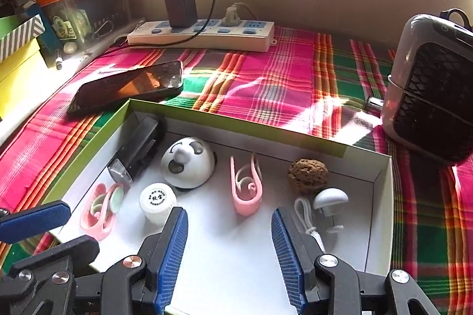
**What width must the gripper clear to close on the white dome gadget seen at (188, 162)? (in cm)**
4.4 centimeters

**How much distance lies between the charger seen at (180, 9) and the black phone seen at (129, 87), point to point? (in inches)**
6.6 inches

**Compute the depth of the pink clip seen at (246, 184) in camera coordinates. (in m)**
0.182 meters

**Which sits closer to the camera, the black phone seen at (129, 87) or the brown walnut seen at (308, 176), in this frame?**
the brown walnut

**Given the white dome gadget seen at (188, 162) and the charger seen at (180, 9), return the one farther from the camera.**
the charger

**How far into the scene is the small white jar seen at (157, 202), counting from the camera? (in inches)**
6.6 inches

